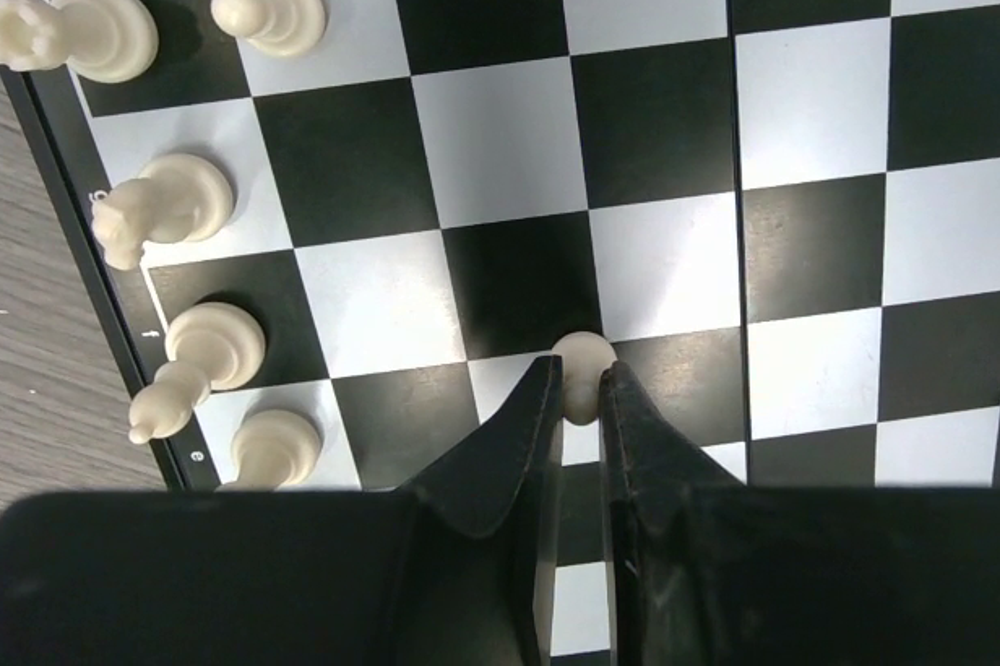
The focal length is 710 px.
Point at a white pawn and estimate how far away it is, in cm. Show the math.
Position in the image: (215, 340)
Edges: (130, 406), (254, 319)
Span in the image = sqrt((254 - 130)**2 + (406 - 319)**2) = 151 px
Actual span ~ 3.1 cm
Depth = focal length * actual span / span in the image = 710 * 3.1 / 151 = 14.6 cm
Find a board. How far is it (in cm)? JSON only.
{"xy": [693, 121], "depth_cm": 14.4}
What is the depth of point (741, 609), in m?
0.030
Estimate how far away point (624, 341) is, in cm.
16.1
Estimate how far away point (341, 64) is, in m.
0.136
